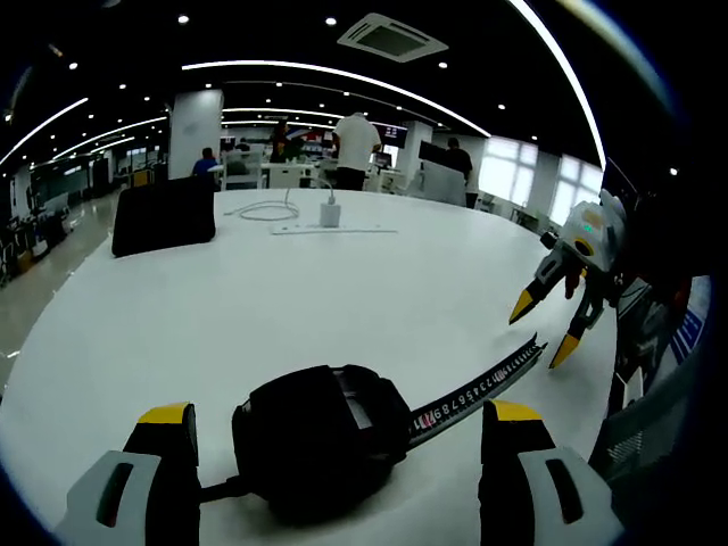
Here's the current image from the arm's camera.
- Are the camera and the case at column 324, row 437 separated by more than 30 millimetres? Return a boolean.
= True
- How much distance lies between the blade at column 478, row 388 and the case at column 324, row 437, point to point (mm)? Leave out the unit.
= 164
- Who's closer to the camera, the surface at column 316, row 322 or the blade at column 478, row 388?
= blade at column 478, row 388
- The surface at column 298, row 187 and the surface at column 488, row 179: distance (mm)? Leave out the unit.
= 4900
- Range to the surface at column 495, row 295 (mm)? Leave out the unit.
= 356
